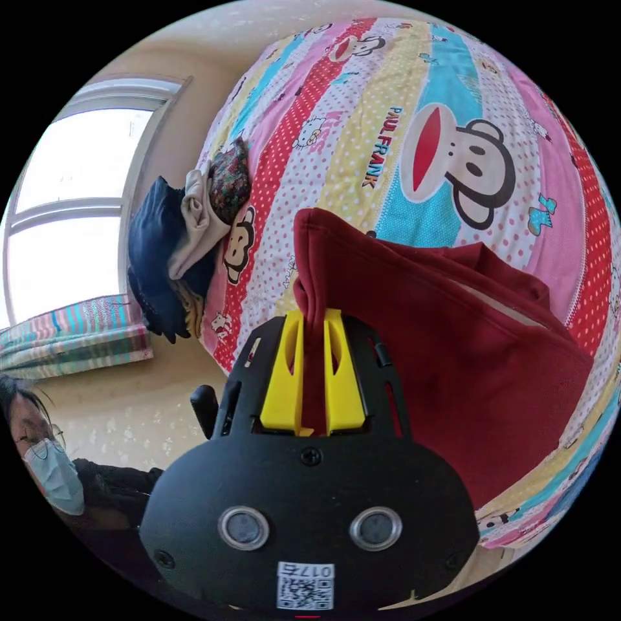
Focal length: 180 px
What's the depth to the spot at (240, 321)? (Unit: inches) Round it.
Measured from the camera, the spot at (240, 321) is 19 inches away.

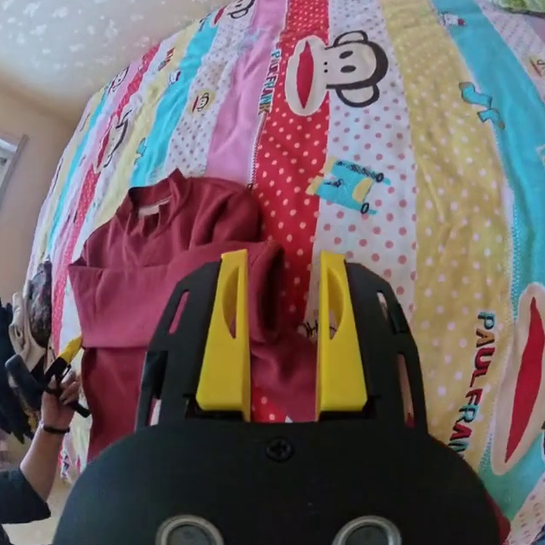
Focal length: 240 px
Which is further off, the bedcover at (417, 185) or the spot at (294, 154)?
Between the bedcover at (417, 185) and the spot at (294, 154), the object deeper in the scene is the spot at (294, 154).

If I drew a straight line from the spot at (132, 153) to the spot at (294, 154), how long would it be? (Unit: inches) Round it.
Straight-line distance, the spot at (132, 153) to the spot at (294, 154): 17 inches.

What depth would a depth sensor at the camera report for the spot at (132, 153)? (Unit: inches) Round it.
The spot at (132, 153) appears at a camera distance of 19 inches.

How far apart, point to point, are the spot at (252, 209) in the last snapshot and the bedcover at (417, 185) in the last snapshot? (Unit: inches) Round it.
The real-world distance between the spot at (252, 209) in the last snapshot and the bedcover at (417, 185) in the last snapshot is approximately 8 inches.

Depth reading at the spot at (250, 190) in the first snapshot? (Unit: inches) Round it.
The depth of the spot at (250, 190) in the first snapshot is 15 inches.

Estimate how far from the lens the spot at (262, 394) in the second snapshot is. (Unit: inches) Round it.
The z-distance from the camera to the spot at (262, 394) in the second snapshot is 10 inches.

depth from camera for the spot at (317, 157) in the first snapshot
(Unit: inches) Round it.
Looking through the camera, the spot at (317, 157) in the first snapshot is about 10 inches away.

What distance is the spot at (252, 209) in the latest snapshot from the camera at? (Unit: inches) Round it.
The distance between the lens and the spot at (252, 209) in the latest snapshot is 11 inches.

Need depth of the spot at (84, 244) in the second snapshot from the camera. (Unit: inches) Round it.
The distance from the camera to the spot at (84, 244) in the second snapshot is 17 inches.

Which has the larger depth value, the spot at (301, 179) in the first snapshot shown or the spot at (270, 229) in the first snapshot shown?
Given the spot at (301, 179) in the first snapshot shown and the spot at (270, 229) in the first snapshot shown, the farther one from the lens is the spot at (270, 229) in the first snapshot shown.

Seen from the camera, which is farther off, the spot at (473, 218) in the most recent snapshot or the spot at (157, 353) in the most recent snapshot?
Looking at the spot at (473, 218) in the most recent snapshot and the spot at (157, 353) in the most recent snapshot, the one further back is the spot at (473, 218) in the most recent snapshot.

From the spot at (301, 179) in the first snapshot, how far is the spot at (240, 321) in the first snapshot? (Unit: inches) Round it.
distance from the spot at (301, 179) in the first snapshot to the spot at (240, 321) in the first snapshot is roughly 15 inches

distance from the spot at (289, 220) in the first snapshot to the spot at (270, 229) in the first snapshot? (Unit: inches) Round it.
Between the spot at (289, 220) in the first snapshot and the spot at (270, 229) in the first snapshot, the distance is 2 inches.

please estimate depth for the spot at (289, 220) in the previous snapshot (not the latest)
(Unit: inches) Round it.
The estimated depth of the spot at (289, 220) in the previous snapshot (not the latest) from the camera is 13 inches.

